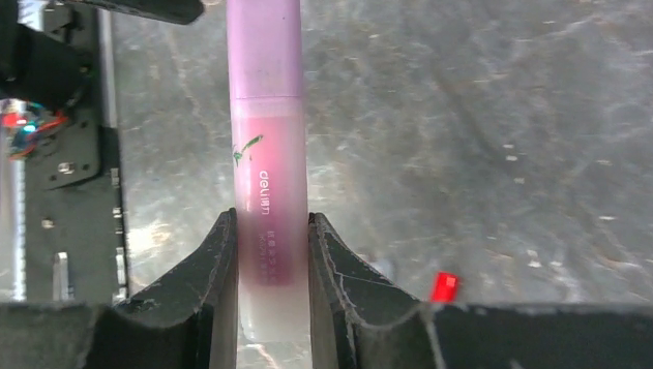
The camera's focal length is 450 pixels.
Tell me how far into the scene the pink pen at (x=264, y=159) sits, measured from the camera. No need to be exact. Answer: 136 millimetres
Work out how far the spot at (x=451, y=118) is from the camera's viewpoint. No need to be exact. Answer: 286 millimetres
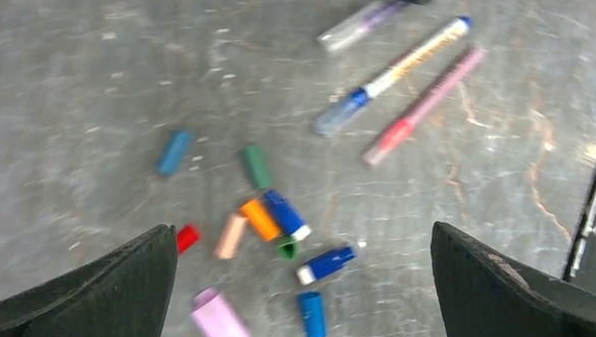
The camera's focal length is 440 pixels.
Tell me how far into the scene the spot at (x=338, y=322) sits, measured from the camera. No need to be exact. Answer: 314 millimetres
Work out how far the loose pen caps at (x=262, y=220) is from the camera's viewpoint. No need to be exact. Answer: 299 millimetres
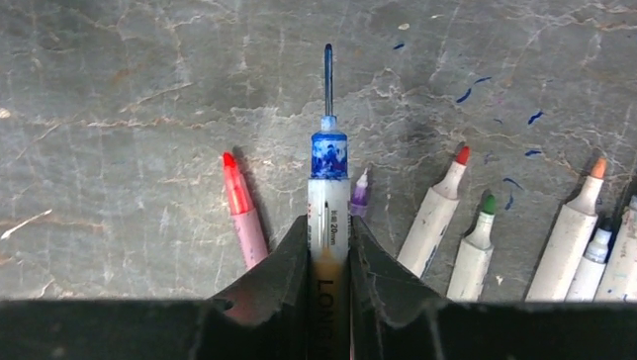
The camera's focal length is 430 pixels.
Tell me how far into the scene the pink pen at (x=243, y=209) sits, measured from the camera. No need to be exact. Answer: 184 millimetres
Work out how far the white pen at (x=328, y=185) is from the camera's viewpoint. No need to be exact. Answer: 110 millimetres
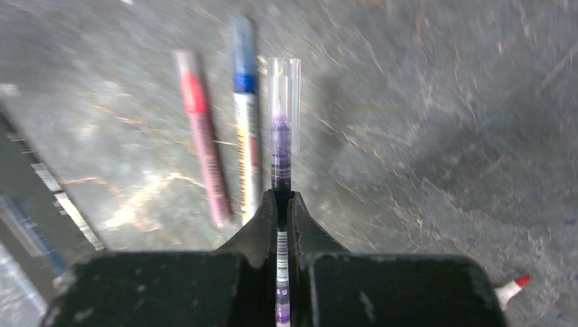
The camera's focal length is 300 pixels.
Tell me how far into the scene the table at (x=444, y=136) sits, measured from the camera. No need to be exact. Answer: 158 millimetres
Work out how far the pink pen at (x=198, y=130) is from the camera's viewpoint. No need to be exact. Answer: 190 millimetres
